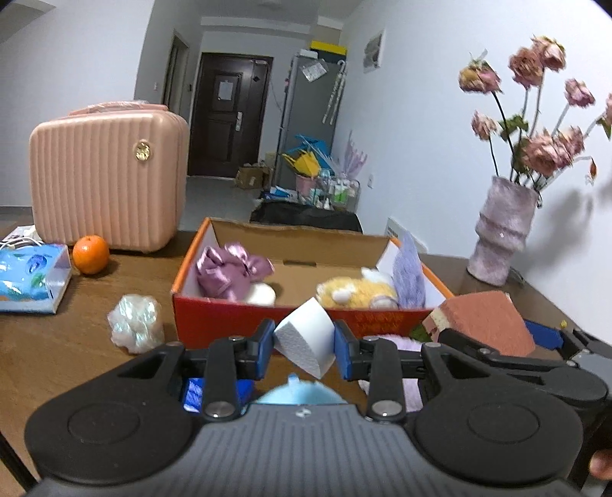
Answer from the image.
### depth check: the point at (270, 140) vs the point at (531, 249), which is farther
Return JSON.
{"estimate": "point at (270, 140)"}

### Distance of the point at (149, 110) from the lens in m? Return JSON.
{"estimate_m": 0.36}

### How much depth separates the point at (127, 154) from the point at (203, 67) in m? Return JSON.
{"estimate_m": 3.27}

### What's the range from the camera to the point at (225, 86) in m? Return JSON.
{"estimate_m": 3.85}

